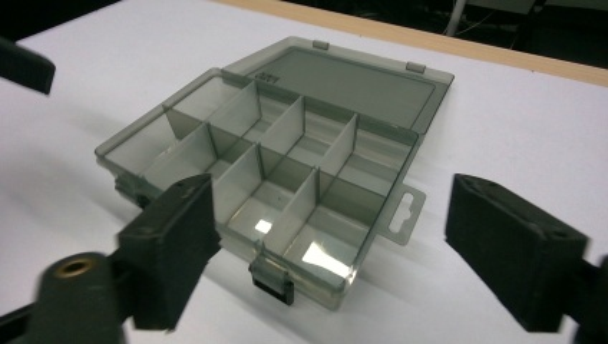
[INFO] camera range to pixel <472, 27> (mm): 1668
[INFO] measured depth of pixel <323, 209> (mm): 228
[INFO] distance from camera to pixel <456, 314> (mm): 179
